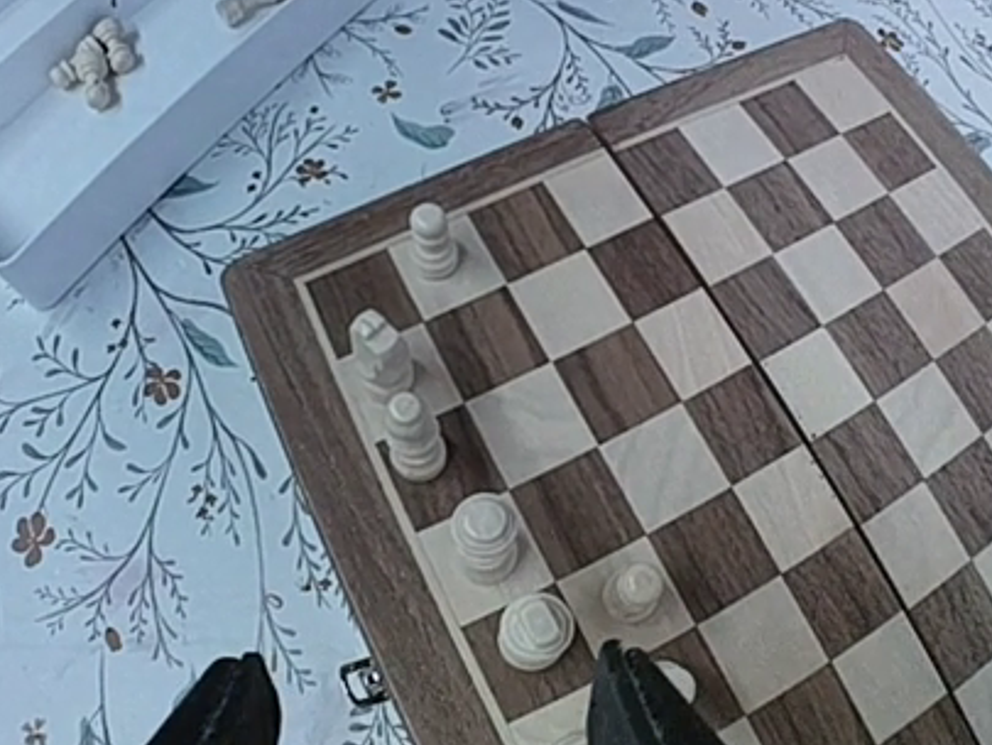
**Question:** what's the forward distance to the board near (804,344) from the fingertips along the tool axis
I need it in cm. Number only.
**Answer:** 15.2

**Question:** Before grasping the board near (804,344), should you move the gripper right? True or false?
**Answer:** True.

